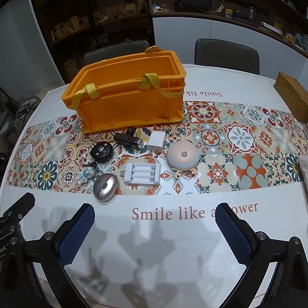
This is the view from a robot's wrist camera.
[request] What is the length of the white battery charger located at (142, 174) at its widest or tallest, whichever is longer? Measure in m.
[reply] Around 0.076 metres
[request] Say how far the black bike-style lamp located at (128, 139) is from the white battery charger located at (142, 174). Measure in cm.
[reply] Around 8.9 centimetres
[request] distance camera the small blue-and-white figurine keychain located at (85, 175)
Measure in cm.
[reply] Around 30.9 centimetres
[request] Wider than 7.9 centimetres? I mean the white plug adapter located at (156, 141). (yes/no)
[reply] No
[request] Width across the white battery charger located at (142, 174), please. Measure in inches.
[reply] Around 1.9 inches
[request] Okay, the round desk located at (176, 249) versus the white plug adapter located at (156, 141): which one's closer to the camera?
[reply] The round desk
